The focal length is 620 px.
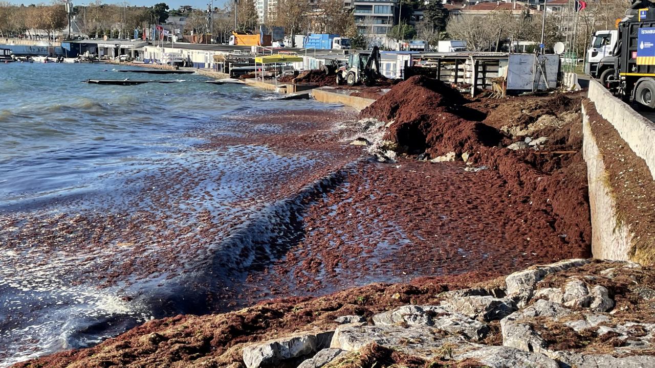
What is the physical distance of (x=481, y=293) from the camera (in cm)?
693

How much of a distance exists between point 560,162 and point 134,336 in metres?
12.8

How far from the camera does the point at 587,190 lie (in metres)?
13.2

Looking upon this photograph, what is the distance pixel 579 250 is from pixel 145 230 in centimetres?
789

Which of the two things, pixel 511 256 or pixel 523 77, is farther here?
pixel 523 77

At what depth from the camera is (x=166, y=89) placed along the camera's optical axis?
56.2 meters

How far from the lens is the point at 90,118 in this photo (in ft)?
109

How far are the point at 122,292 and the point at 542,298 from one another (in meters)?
5.66

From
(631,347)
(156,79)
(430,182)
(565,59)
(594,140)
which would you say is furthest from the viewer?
(156,79)

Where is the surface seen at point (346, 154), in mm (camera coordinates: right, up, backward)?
(623, 972, -20266)

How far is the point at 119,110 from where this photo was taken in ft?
123

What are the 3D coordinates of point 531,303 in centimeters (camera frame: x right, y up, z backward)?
(209, -123, -639)

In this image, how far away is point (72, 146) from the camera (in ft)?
76.9

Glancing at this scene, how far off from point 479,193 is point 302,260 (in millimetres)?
6134

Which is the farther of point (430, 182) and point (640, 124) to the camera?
point (430, 182)

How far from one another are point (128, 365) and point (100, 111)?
110ft

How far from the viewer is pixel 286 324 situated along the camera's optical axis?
679cm

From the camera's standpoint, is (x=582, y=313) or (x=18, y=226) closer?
(x=582, y=313)

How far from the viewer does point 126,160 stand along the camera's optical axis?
1992 cm

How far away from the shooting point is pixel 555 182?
14.2 meters

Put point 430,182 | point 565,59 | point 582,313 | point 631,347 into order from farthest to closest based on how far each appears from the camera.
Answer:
point 565,59 → point 430,182 → point 582,313 → point 631,347

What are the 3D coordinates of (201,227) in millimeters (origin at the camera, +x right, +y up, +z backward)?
(-2402, -827, -11930)

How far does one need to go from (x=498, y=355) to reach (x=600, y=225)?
642 cm
